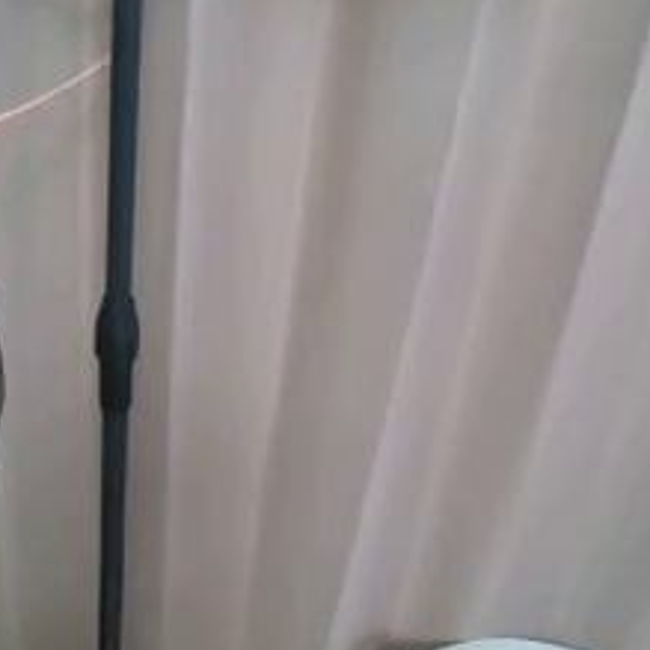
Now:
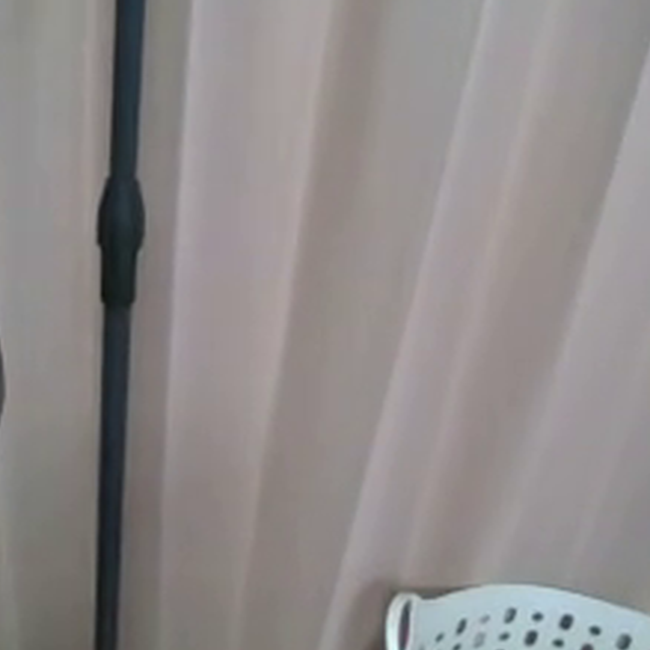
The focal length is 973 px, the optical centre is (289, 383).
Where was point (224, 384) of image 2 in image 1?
[218, 456]
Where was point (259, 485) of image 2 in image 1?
[254, 545]
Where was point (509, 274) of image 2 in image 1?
[488, 354]
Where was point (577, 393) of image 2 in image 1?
[555, 463]
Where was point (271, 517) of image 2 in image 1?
[266, 576]
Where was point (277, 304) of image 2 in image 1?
[268, 380]
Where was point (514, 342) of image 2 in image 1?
[495, 416]
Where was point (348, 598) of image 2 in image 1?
out of view
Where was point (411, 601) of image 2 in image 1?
out of view
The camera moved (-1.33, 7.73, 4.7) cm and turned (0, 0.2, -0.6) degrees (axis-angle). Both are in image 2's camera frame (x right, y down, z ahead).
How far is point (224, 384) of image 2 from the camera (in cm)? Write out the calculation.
Match in image 1: (218, 456)
Lens distortion: small
Corrected for the turn = (218, 456) rotated by (0, -0.2, 0.6) degrees = (214, 455)
Parallax in y = 455 - 384 = 71 px
Pixels from centre = 455 - 383 = 72 px
Depth = (focal length * move down - pixels from centre * move ahead) / parallax = (973 * 7.73 - 72 * 4.7) / 71 = (7521.29 - 338.4) / 71 = 7182.89 / 71 = 101.2 cm
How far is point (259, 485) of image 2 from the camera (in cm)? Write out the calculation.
Match in image 1: (254, 545)
Lens distortion: small
Corrected for the turn = (254, 545) rotated by (0, -0.2, 0.6) degrees = (249, 545)
Parallax in y = 545 - 485 = 60 px
Pixels from centre = 545 - 383 = 162 px
Depth = (focal length * move down - pixels from centre * move ahead) / parallax = (973 * 7.73 - 162 * 4.7) / 60 = (7521.29 - 761.4) / 60 = 6759.89 / 60 = 112.7 cm
